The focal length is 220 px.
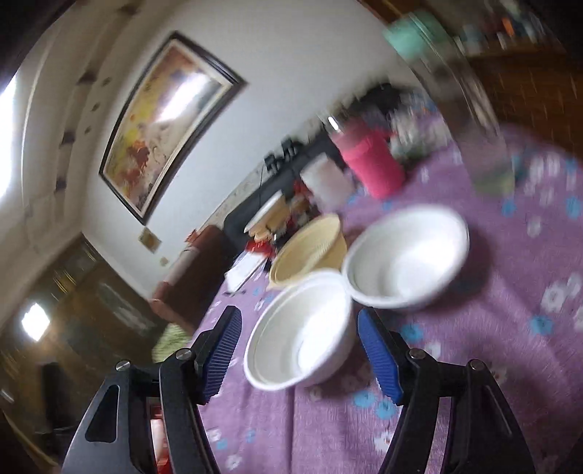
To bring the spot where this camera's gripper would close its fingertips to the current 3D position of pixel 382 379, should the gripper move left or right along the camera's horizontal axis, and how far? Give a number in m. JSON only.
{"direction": "right", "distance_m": 0.032}

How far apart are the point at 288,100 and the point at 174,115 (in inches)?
40.40

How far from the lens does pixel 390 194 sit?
0.360 metres

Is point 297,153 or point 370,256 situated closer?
point 370,256

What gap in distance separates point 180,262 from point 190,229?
0.715 metres

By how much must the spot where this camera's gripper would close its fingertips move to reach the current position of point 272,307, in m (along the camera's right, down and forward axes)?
(-0.035, 0.039, 0.163)

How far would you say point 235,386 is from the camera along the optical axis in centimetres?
29.6

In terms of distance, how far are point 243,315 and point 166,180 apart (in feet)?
6.577

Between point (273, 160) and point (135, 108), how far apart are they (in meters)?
1.605

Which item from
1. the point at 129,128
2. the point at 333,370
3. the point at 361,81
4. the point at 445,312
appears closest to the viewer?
the point at 445,312

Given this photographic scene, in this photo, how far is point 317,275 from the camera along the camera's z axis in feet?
0.878

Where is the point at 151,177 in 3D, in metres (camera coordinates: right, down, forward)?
(-1.497, -0.750, 1.855)

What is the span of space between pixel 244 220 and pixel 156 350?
1.831 meters

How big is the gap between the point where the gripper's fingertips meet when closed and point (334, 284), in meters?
0.119

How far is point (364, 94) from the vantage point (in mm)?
1223

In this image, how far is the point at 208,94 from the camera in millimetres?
1387

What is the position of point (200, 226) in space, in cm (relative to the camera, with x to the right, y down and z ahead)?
(-98.3, -24.8, 212.7)

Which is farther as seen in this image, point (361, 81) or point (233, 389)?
point (361, 81)

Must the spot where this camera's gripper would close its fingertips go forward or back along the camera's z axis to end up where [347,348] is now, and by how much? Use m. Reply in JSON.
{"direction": "forward", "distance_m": 0.058}

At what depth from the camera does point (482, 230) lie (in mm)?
176

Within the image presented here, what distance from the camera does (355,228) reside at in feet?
1.253

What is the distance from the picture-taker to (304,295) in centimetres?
28.3

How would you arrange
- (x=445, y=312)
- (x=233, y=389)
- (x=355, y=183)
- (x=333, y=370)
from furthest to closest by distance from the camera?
(x=355, y=183)
(x=233, y=389)
(x=333, y=370)
(x=445, y=312)

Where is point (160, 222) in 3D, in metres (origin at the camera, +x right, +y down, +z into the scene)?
(-1.519, -0.316, 2.156)

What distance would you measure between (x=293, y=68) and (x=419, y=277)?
5.666 ft

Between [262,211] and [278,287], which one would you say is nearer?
[278,287]

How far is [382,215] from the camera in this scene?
0.344 meters
